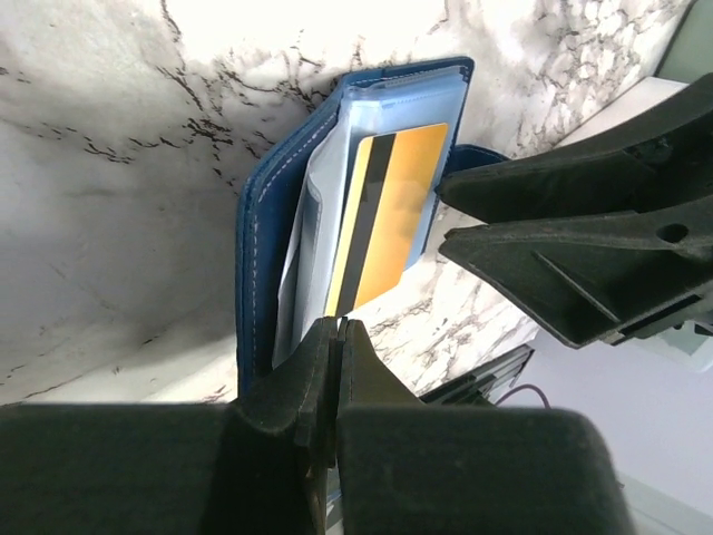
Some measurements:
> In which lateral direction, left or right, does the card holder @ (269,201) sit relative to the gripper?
left
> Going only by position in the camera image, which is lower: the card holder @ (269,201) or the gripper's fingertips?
the gripper's fingertips
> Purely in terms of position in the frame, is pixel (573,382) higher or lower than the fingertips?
lower
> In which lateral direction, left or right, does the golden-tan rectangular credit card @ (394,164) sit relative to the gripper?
right
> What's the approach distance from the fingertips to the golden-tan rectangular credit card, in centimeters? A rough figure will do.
6
